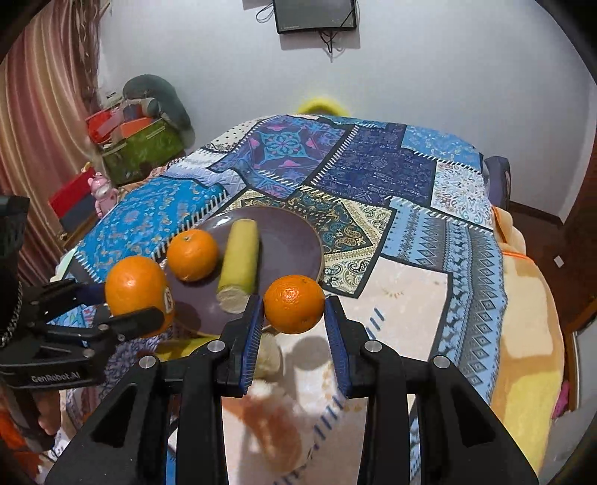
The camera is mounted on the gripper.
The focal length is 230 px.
The image puts the point at (328, 166) at a depth of 422 millimeters.
The distance of the point at (224, 108) from the point at (466, 346) is about 1538 millimeters.
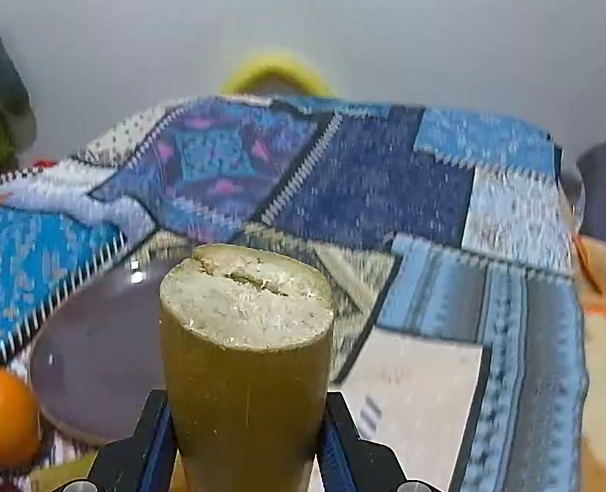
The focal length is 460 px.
The image puts the point at (228, 209) at a depth of 503 millimeters.
The distance of the point at (228, 209) from the point at (484, 118) is about 371 millimeters.
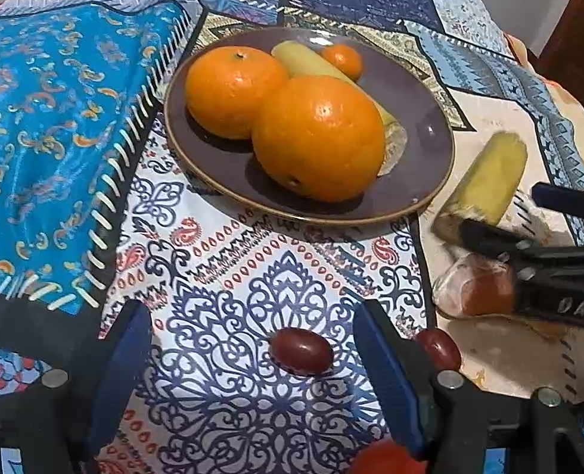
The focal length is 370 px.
The image puts the point at (190, 257) at a depth of 179 millimeters.
The distance of the point at (483, 259) from the point at (364, 88) is about 156 millimeters.
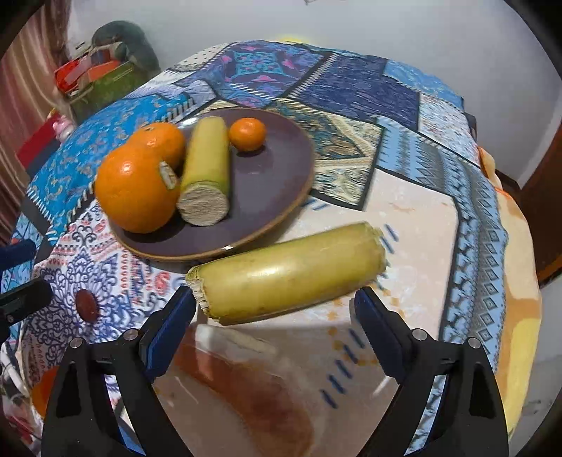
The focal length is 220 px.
The image puts the point at (401, 160) at a depth of 204 millimeters.
The distance of the point at (94, 204) from the point at (396, 143) is about 357 millimeters.
